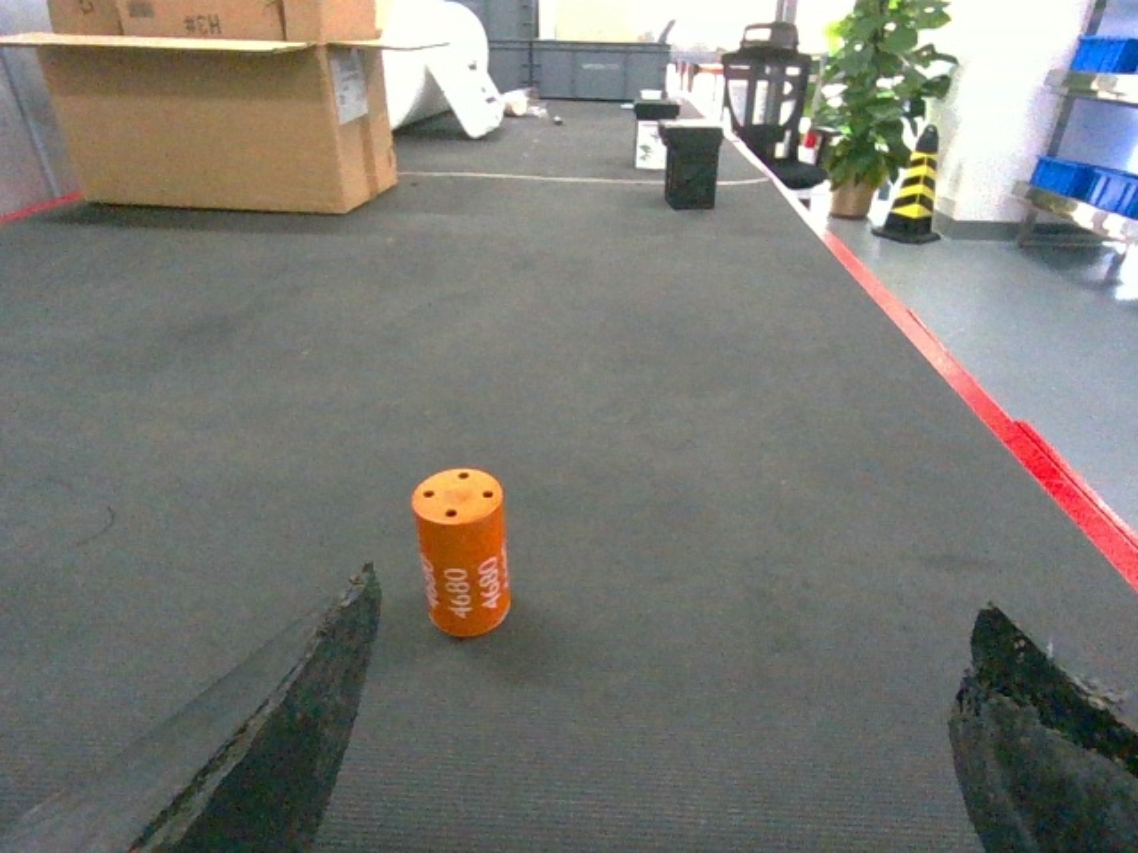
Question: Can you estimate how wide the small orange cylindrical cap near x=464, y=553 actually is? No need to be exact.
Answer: 4 centimetres

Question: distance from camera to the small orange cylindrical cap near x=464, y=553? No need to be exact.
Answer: 35 centimetres

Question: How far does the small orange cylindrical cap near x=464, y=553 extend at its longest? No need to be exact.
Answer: 9 centimetres

